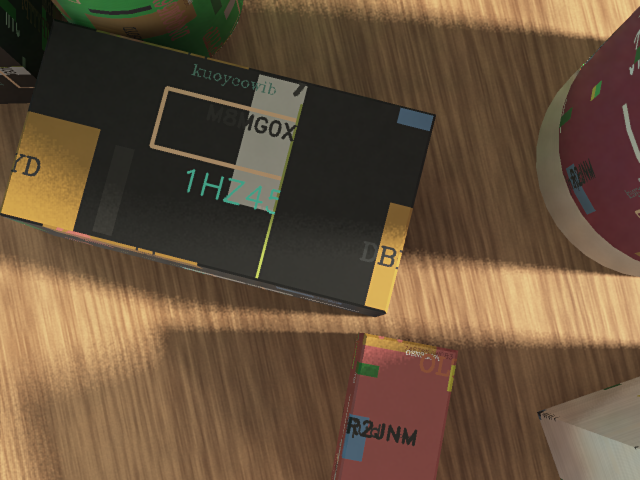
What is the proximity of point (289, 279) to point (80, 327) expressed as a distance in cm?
10.9

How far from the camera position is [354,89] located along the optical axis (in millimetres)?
418

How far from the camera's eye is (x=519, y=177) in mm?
416

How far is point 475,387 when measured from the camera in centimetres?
40.9

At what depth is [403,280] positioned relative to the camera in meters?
0.412

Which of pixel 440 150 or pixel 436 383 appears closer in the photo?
pixel 436 383

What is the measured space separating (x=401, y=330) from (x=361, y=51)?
0.348ft

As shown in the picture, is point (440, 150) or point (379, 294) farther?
point (440, 150)

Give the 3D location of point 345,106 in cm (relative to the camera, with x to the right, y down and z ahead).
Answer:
(0.8, -4.1, 34.3)

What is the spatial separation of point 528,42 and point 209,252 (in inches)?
6.27

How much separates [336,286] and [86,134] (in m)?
0.090

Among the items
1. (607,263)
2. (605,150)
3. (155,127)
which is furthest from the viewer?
(607,263)

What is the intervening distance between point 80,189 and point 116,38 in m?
0.048

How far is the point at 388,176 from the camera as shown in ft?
1.119

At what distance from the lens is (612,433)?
31.1cm

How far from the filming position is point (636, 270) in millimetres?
394

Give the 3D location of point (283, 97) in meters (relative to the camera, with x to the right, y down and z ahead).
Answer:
(-0.011, -0.044, 0.343)

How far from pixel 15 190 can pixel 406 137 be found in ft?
0.397

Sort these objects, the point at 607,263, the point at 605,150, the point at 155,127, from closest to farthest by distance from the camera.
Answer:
the point at 605,150 → the point at 155,127 → the point at 607,263

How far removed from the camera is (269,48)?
1.377 ft

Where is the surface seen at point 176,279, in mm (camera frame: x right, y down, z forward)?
(-53, 15, 412)

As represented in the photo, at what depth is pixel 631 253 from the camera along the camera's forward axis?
367 mm

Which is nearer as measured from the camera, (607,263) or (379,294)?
(379,294)
